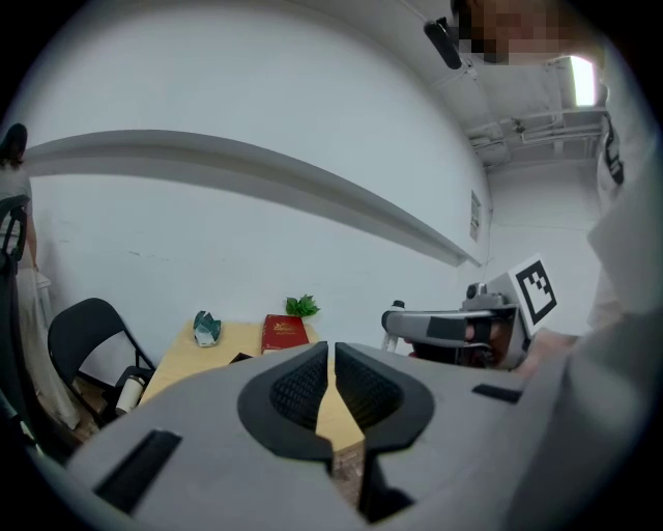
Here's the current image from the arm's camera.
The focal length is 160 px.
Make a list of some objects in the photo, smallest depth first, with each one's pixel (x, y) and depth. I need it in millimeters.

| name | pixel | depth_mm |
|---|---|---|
| green crumpled bag | [206, 330] | 439 |
| red book | [280, 332] | 609 |
| green plant | [306, 306] | 794 |

